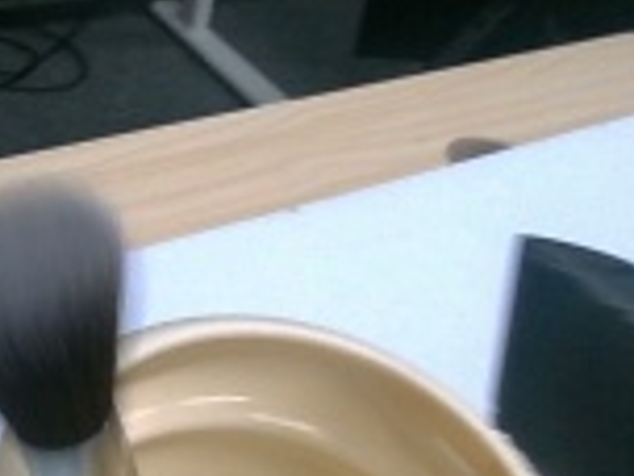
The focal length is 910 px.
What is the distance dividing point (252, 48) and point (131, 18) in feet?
0.94

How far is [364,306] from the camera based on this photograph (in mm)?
342

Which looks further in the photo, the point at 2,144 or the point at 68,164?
the point at 2,144

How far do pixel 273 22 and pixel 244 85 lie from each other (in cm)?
35.7

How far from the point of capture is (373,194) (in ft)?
1.32

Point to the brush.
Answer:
[43,365]

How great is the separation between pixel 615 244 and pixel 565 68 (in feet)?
0.70

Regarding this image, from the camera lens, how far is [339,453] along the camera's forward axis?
0.627 feet

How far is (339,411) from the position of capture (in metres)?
0.19

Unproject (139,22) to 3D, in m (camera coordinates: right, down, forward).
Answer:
(-0.404, -0.490, 2.025)

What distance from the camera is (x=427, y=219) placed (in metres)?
0.40

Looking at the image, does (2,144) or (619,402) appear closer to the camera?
(619,402)

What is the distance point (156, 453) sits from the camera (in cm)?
18.6

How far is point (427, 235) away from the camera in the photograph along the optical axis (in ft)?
1.27

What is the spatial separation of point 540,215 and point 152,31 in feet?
5.65

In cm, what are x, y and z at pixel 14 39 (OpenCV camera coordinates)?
(-64.2, -42.5, 185.0)

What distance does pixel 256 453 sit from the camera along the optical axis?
0.635 ft

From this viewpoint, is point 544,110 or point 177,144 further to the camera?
point 544,110
